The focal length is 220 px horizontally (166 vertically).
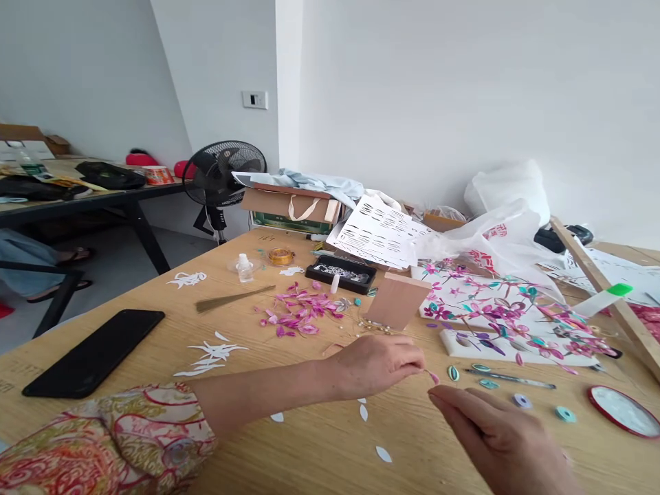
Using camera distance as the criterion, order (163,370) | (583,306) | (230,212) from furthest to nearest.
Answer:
1. (230,212)
2. (583,306)
3. (163,370)

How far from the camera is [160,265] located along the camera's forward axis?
4.135 ft

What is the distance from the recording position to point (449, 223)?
0.765m

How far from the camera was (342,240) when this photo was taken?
0.595 m

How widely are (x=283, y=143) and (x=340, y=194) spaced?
1.945 feet

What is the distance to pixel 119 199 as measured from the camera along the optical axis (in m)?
1.004

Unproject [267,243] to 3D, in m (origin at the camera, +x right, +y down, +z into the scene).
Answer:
(-0.201, -0.019, 0.688)

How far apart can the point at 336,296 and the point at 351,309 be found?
0.052 meters

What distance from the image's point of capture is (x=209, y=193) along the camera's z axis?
3.601 feet

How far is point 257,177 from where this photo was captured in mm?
606

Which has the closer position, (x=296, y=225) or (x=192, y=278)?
(x=192, y=278)

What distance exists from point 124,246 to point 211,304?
5.702 ft

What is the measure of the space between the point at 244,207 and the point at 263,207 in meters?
0.077

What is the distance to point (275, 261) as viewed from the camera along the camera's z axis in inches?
22.92

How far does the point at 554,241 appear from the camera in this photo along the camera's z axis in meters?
0.862

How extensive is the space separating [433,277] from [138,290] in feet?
2.230

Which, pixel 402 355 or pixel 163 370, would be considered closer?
pixel 402 355

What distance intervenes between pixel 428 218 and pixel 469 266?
271 mm

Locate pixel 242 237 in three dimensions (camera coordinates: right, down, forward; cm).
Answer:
(-29.0, -4.4, 71.7)

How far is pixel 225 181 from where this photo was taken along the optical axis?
91.6cm

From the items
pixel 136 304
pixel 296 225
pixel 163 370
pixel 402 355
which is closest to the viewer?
pixel 402 355

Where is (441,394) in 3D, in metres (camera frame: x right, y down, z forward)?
(0.104, 0.181, 0.201)

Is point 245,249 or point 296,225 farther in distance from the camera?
point 296,225
